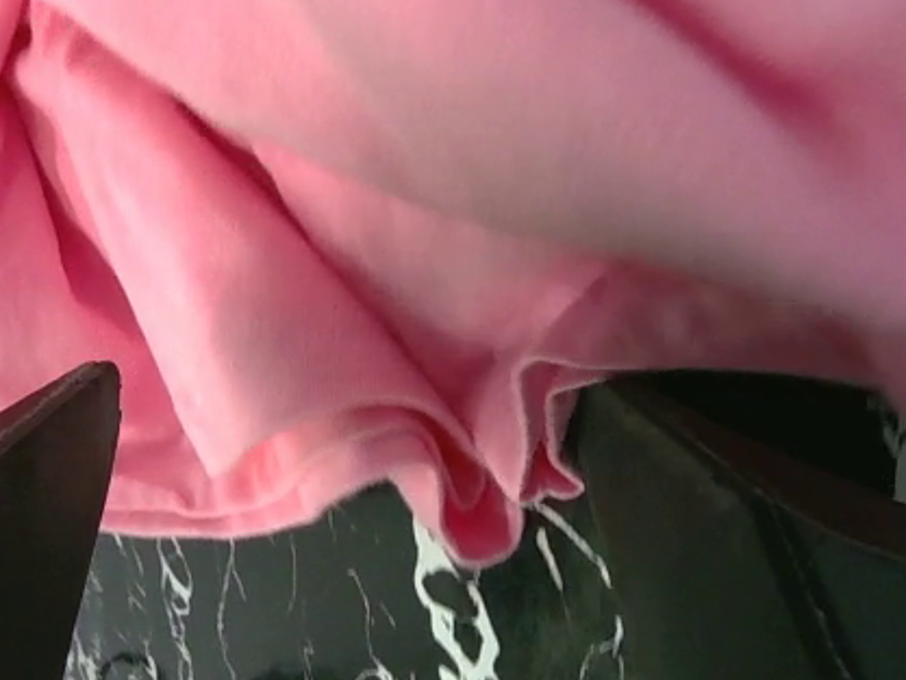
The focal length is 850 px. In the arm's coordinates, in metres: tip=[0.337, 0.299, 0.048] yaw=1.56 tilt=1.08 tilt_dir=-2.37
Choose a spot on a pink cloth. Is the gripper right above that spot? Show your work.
Pink cloth: pixel (376, 94)
Spot straight below the gripper: (344, 387)
Offset right in the image ≈ 0.038 m
Offset up in the image ≈ 0.049 m
Image right, in the arm's axes = (cos(yaw), sin(yaw)) = (cos(1.56), sin(1.56)) = (0.011, 1.000)
Image up, in the arm's axes = (-sin(yaw), cos(yaw)) = (-1.000, 0.011)
Move = offset right · image right + offset up · image up = 0.038 · (0.011, 1.000) + 0.049 · (-1.000, 0.011) = (-0.049, 0.039) m
New position = tip + move = (0.337, 0.299) + (-0.049, 0.039) = (0.288, 0.338) m
Length of the move = √((-0.049)² + 0.039²) = 0.063 m
Lined up (within 0.02 m)? 0.063 ≥ 0.02, so no
